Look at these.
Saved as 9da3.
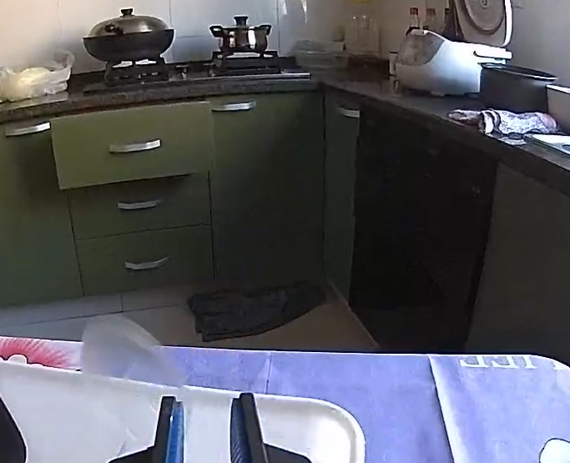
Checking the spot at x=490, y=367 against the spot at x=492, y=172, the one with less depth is the spot at x=490, y=367.
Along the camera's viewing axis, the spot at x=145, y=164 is 150 centimetres out.
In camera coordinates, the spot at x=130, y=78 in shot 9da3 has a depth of 169 centimetres.
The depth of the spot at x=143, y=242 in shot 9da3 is 171 centimetres.
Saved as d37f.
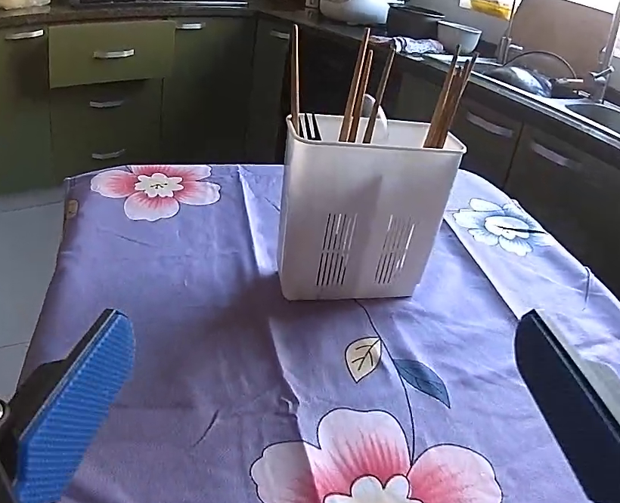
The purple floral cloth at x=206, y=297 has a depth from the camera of 41 centimetres.
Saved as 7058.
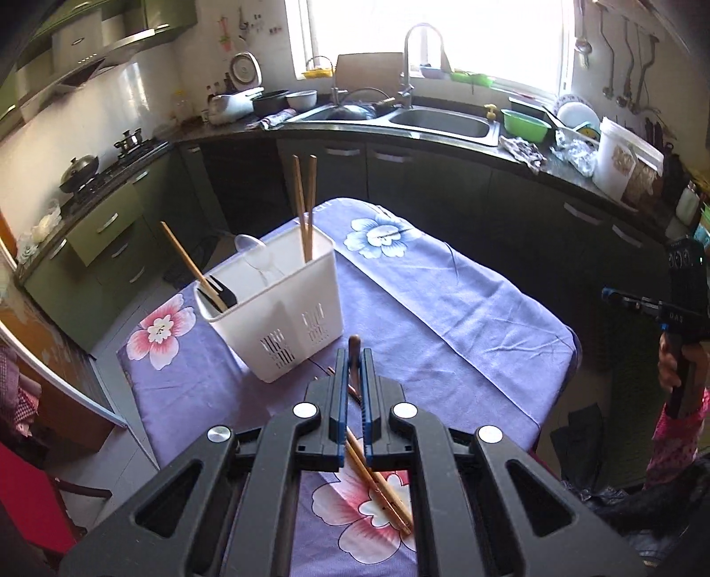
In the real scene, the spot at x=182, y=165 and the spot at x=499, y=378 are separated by 188 centimetres, point to point.
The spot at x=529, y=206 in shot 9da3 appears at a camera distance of 83 centimetres.
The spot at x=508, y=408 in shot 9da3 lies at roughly 36 centimetres from the camera.
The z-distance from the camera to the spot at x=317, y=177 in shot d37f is 35 centimetres.
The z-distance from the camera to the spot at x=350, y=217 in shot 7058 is 57 centimetres.
